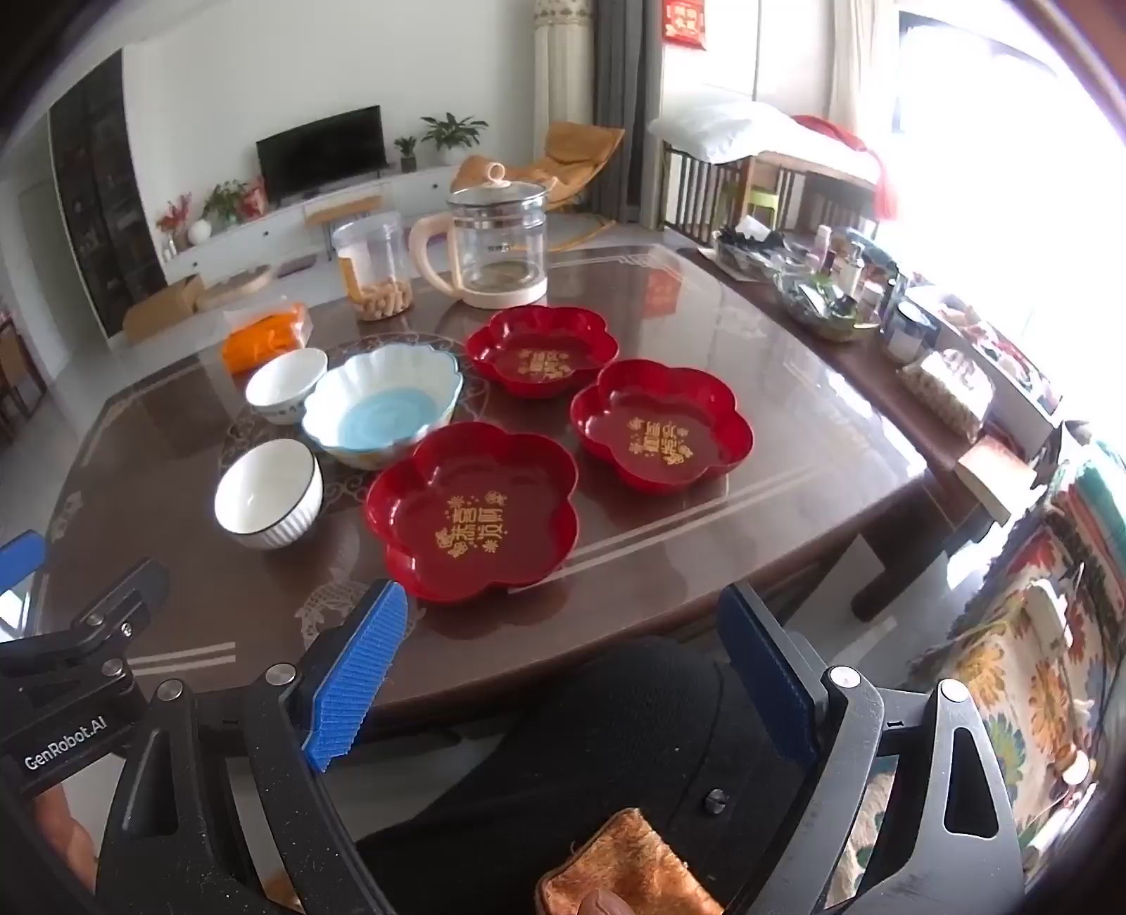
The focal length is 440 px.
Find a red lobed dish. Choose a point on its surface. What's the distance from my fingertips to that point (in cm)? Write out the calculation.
Where the fingertips would meet: at (560, 585), depth ≈ 12.9 cm
Red lobed dish: at (537, 350), depth ≈ 55.2 cm
Ahead = object depth - fingertip depth = 55.2 - 12.9 = 42.3 cm
Right of the fingertips ≈ -2.6 cm
Down from the fingertips ≈ -18.6 cm
Distance = √(ahead² + right² + down²) = √(42.3² + (-2.6)² + (-18.6)²) = 46.3 cm
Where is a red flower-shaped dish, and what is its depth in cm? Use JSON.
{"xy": [478, 509], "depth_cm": 38.2}
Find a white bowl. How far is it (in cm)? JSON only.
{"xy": [267, 500], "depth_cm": 35.6}
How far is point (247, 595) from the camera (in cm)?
31.8
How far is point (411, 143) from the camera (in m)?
2.209
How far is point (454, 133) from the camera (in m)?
2.224
